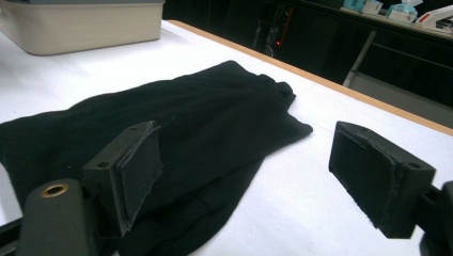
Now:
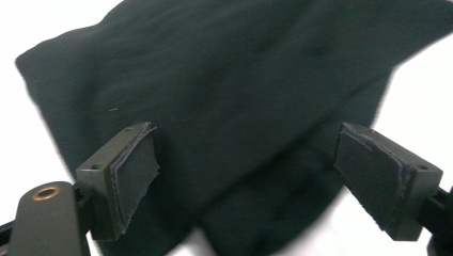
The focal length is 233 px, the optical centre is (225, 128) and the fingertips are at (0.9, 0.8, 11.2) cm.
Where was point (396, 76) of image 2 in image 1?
[265, 162]
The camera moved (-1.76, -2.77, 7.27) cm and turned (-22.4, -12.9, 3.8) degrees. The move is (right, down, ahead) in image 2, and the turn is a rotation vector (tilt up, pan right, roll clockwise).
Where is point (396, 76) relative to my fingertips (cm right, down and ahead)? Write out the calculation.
Match in image 1: (265, 162)
Lens distortion: small
With the camera's turn undone = (265, 162) rotated by (22.4, 12.9, -3.8) degrees = (324, 63)
Shift in x = 324 - 396 = -72 px
Pixels from centre = 324 - 225 = 99 px
Depth = (focal length × move right - pixels from centre × move ahead) / shift = (233 × (-1.76) - 99 × 7.27) / (-72) = (-410.08 - 719.73) / (-72) = -1129.81 / (-72) = 15.7 cm
Right of the camera ≈ 11.7 cm
Down from the camera ≈ -3.6 cm
Offset = (right, down, depth) - fingertips = (11.7, -3.6, 15.7) - (0.9, 0.8, 11.2) = (10.8, -4.4, 4.5) cm
Between the fingers? no
